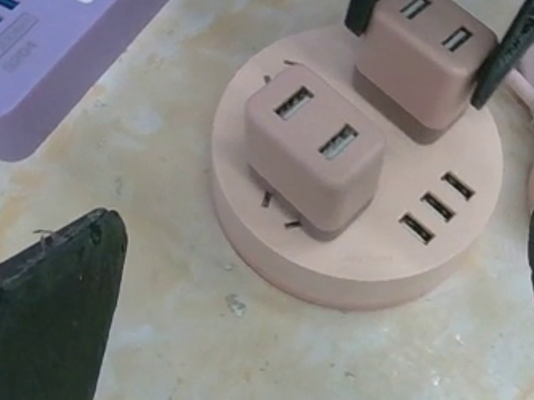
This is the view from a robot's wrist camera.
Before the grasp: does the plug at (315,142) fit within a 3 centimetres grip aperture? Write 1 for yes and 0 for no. 0
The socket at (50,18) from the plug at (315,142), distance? 13.3 centimetres
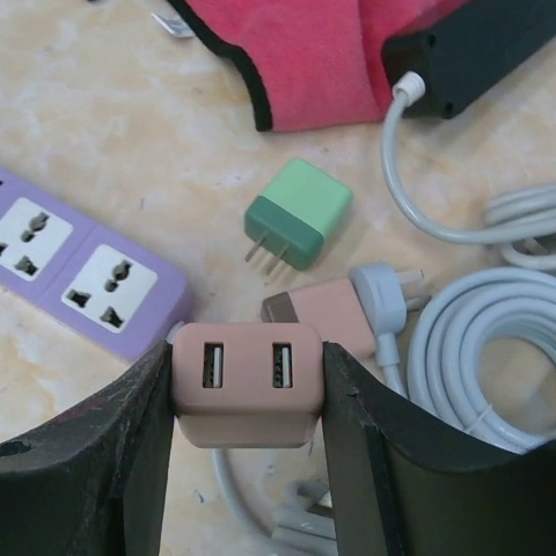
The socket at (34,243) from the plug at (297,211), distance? 12.8 centimetres
